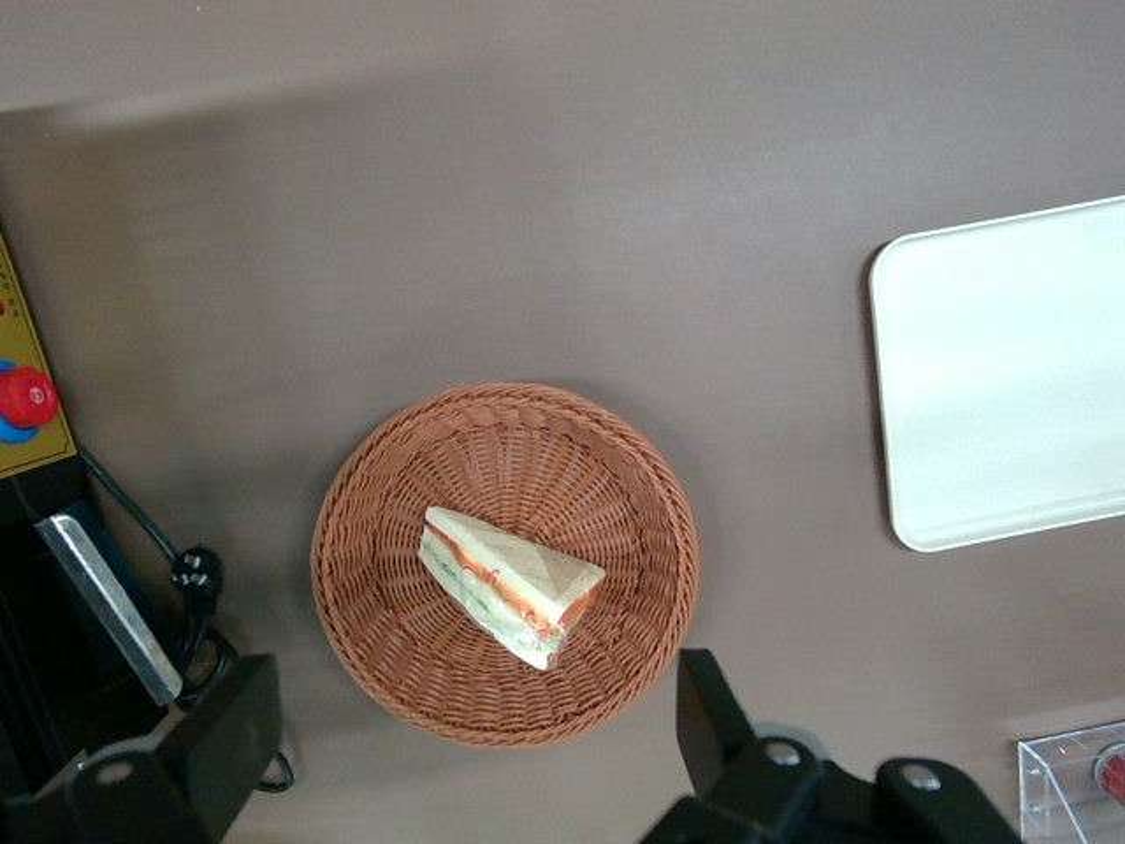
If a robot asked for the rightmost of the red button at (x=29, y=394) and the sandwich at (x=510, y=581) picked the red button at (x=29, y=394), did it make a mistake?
Yes
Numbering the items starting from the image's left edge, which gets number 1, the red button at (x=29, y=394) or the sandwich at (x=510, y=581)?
The red button
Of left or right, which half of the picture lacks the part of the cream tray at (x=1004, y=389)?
Left
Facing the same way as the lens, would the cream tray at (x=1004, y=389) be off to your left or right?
Right
